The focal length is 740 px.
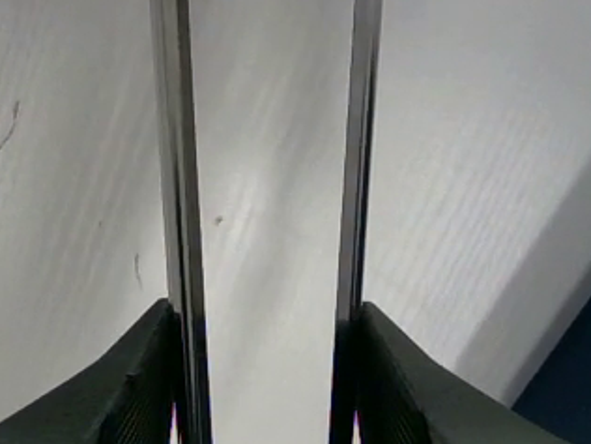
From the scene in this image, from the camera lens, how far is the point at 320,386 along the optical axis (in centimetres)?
24.3

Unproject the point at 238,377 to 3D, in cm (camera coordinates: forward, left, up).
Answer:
(23.8, 1.9, -5.1)

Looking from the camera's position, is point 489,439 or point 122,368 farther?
point 122,368

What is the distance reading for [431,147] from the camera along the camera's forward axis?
0.698 feet

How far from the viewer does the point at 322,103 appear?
0.672 ft

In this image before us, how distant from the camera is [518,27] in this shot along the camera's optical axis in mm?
202

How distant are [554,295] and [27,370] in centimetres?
17.0

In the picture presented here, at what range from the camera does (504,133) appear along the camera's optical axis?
0.700 feet

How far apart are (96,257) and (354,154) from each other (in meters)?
0.082

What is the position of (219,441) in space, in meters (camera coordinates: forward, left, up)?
(0.248, 0.026, -0.074)

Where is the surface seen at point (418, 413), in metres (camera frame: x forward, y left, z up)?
(0.091, -0.015, -0.024)

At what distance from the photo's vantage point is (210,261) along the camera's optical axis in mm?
221

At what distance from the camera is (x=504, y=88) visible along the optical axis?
20.8cm

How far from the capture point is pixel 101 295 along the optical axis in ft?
0.727

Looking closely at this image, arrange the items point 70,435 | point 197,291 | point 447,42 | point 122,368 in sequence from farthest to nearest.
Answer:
1. point 197,291
2. point 447,42
3. point 122,368
4. point 70,435

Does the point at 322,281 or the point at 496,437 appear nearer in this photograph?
the point at 496,437

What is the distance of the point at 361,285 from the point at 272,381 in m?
0.044

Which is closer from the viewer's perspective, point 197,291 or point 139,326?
point 139,326

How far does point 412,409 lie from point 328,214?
0.420 ft

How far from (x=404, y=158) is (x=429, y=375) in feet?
0.381

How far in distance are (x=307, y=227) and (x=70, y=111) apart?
7.5 cm

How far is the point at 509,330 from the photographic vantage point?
0.240 meters

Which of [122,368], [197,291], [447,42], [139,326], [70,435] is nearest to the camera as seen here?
[70,435]
